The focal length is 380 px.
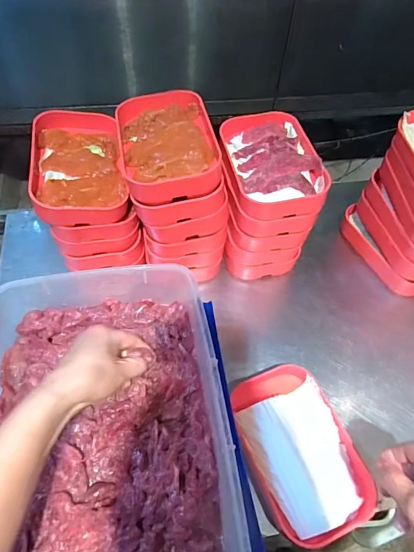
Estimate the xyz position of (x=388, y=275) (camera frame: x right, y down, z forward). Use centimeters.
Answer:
(30.0, -0.1, 62.8)

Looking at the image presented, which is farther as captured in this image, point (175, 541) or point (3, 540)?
point (175, 541)

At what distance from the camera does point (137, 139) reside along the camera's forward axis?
1.720 feet

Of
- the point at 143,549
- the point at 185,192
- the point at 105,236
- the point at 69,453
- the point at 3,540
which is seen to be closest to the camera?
the point at 3,540

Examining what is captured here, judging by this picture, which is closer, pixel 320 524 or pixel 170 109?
pixel 320 524

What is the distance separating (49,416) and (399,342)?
1.643 feet

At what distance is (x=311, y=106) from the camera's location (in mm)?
1265

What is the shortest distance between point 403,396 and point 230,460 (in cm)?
31.0

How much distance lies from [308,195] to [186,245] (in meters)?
0.181

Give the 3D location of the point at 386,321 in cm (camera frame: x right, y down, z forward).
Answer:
(28.6, 7.2, 60.3)

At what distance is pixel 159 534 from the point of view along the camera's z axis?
36.9 cm

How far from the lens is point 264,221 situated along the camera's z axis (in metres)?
0.528

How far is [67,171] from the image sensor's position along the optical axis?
0.522 meters

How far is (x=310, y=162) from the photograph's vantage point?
530 mm

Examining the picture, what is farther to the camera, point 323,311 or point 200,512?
point 323,311

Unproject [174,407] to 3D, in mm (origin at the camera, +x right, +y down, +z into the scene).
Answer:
(-38, 153, 442)

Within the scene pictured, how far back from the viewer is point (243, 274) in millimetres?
641

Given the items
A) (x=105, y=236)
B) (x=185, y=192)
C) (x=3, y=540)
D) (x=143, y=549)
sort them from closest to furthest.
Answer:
(x=3, y=540) < (x=143, y=549) < (x=185, y=192) < (x=105, y=236)

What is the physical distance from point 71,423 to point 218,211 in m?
0.311

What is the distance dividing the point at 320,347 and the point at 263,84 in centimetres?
99.2

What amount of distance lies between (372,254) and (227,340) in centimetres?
29.3

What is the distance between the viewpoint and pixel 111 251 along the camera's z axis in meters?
0.556

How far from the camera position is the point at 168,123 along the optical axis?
538 millimetres
